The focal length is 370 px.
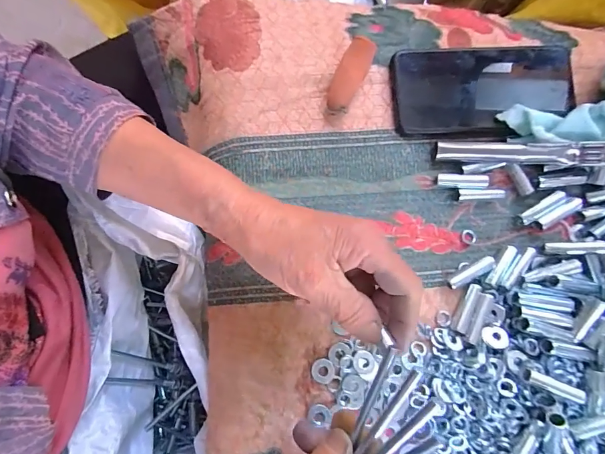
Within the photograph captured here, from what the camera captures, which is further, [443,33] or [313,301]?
[443,33]

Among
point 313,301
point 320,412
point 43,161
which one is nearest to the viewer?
point 313,301

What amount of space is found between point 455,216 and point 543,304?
9.6 centimetres

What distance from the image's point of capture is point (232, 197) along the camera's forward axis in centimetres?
22.5

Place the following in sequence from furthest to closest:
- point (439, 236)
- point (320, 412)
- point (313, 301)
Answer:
point (439, 236) > point (320, 412) > point (313, 301)

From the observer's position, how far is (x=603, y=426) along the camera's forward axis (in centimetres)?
29.4

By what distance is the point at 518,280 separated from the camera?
33.6 centimetres

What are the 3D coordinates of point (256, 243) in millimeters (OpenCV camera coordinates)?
(-28, 10, 222)

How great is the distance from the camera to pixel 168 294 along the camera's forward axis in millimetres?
329

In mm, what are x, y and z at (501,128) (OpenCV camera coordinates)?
(172, -86, 347)

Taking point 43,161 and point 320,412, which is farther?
point 320,412

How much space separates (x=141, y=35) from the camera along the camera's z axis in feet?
1.18

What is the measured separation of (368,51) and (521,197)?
0.618 feet

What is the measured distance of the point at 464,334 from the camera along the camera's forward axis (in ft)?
1.06

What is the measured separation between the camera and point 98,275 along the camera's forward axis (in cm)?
35.2

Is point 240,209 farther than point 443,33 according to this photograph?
No

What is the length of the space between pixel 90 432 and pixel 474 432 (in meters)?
0.34

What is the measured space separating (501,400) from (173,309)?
0.28 meters

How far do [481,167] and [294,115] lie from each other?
0.17m

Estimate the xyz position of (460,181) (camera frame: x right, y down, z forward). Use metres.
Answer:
(0.134, -0.038, 0.336)

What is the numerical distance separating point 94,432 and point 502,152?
17.72 inches

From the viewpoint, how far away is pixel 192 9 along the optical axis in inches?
13.71

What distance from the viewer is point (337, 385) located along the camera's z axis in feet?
0.99
